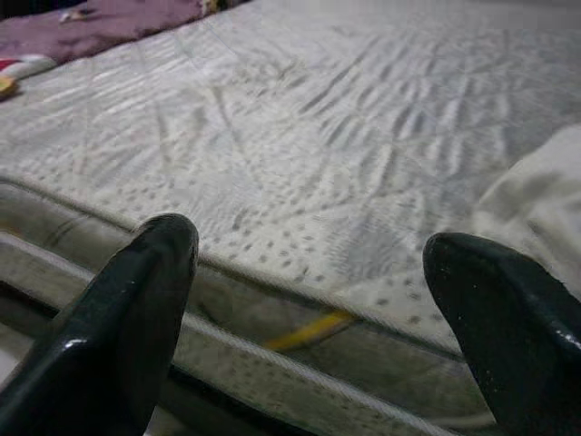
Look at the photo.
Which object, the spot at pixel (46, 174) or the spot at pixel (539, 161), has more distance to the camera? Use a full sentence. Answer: Of the two, the spot at pixel (46, 174) and the spot at pixel (539, 161), the farther is the spot at pixel (46, 174).
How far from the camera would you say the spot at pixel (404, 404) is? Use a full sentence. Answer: Relative to the camera, the spot at pixel (404, 404) sits at a depth of 29.1 centimetres.
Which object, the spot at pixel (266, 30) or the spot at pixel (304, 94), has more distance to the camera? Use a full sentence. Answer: Of the pair the spot at pixel (266, 30) and the spot at pixel (304, 94), the one farther out is the spot at pixel (266, 30).
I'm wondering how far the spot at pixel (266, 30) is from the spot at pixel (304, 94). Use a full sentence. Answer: Measured in 3D, the distance from the spot at pixel (304, 94) to the spot at pixel (266, 30) is 43.2 centimetres.
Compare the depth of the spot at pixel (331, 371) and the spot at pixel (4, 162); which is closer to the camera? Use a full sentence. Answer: In the depth comparison of the spot at pixel (331, 371) and the spot at pixel (4, 162), the closer one is the spot at pixel (331, 371).
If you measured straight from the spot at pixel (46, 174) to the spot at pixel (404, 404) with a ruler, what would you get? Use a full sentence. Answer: Between the spot at pixel (46, 174) and the spot at pixel (404, 404), the distance is 47.2 centimetres.
